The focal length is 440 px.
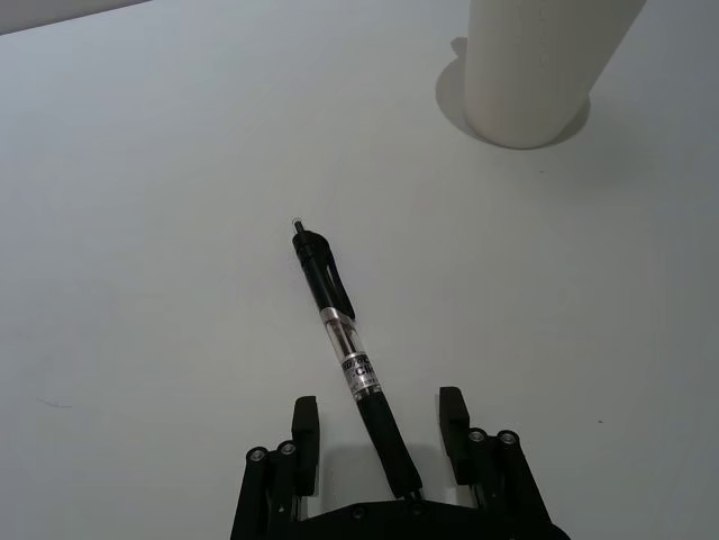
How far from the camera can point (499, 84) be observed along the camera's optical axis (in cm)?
21.7

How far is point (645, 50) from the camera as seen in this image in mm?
291

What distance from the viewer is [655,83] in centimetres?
27.3

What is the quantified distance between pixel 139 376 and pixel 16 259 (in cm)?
9.2

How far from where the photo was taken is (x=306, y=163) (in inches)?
9.51

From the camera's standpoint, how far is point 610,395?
0.589 ft

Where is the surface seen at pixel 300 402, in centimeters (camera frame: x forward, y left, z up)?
(17.1, 2.3, -5.3)

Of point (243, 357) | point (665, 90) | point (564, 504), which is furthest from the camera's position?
point (665, 90)

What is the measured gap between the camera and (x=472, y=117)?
0.25 metres

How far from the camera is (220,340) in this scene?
19.4 centimetres

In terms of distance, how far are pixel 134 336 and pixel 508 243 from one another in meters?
0.18

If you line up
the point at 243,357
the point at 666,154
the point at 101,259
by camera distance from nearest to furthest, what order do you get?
the point at 243,357 → the point at 101,259 → the point at 666,154

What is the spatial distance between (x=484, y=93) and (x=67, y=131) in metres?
0.24

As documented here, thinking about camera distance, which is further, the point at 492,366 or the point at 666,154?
the point at 666,154

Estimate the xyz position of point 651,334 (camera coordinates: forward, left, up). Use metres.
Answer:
(0.191, -0.127, -0.031)

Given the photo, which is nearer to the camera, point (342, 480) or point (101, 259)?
point (342, 480)

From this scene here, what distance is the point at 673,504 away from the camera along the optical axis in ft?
0.53

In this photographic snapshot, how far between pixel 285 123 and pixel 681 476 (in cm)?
24.8

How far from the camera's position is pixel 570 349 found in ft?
0.62

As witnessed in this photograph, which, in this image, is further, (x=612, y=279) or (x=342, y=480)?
(x=612, y=279)

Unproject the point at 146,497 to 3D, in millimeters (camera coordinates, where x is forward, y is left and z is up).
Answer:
(165, 81, -88)

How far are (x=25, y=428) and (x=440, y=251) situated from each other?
0.19 metres

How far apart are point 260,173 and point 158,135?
6.9 cm
